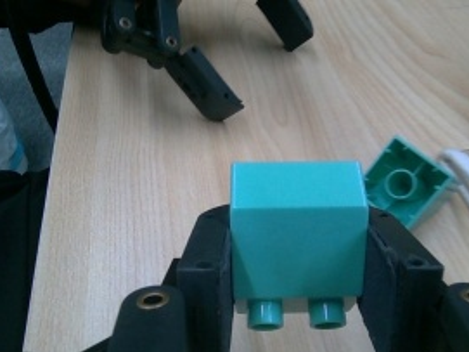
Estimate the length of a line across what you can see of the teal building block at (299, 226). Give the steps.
Real size: about 3.7 cm
Endpoints: (299, 163), (299, 311)
Apparent size = 311 - 163 = 148 px
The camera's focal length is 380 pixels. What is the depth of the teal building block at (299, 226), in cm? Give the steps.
Depth = focal length * real size / apparent size = 380 * 3.7 / 148 = 9.5 cm
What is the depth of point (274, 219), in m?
0.088
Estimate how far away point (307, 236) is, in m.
0.089
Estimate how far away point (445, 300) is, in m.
0.069
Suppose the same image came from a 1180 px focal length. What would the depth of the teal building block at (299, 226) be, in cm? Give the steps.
Depth = focal length * real size / apparent size = 1180 * 3.7 / 148 = 29.5 cm
